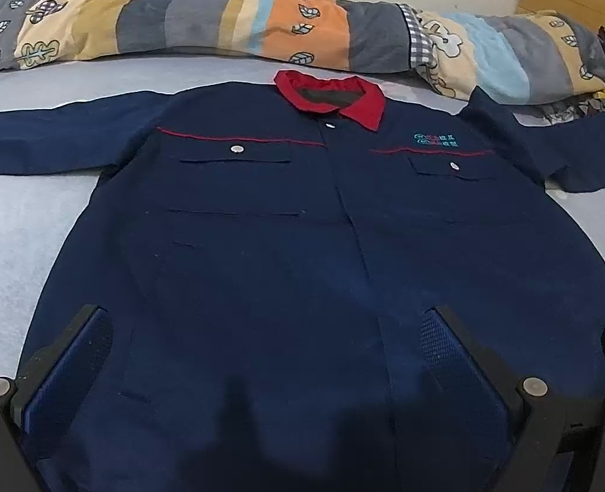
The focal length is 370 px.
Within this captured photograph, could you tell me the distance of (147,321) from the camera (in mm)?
231

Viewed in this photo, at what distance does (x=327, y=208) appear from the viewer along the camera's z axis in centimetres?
34.5

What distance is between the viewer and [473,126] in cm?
52.4

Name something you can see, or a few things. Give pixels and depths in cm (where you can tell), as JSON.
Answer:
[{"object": "large navy work jacket", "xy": [271, 256], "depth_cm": 29.3}, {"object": "red collar", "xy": [330, 99]}, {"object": "rolled striped quilt", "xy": [247, 31], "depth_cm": 60.3}]

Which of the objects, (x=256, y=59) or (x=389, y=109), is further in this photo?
(x=256, y=59)

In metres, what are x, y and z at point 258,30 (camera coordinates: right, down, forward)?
(-0.079, -0.409, 0.605)

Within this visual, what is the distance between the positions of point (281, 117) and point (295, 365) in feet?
1.13

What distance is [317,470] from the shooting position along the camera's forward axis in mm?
183

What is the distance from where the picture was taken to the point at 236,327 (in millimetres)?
244

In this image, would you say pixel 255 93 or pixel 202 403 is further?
pixel 255 93

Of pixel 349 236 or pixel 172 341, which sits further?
pixel 349 236

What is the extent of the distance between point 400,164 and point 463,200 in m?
0.09

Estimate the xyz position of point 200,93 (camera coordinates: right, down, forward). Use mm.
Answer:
(-149, -224, 490)

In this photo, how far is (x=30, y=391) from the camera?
0.06 metres

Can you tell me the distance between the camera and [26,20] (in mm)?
526

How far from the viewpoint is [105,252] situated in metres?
0.26

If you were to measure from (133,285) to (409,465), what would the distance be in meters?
0.23

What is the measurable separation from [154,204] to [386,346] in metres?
0.23
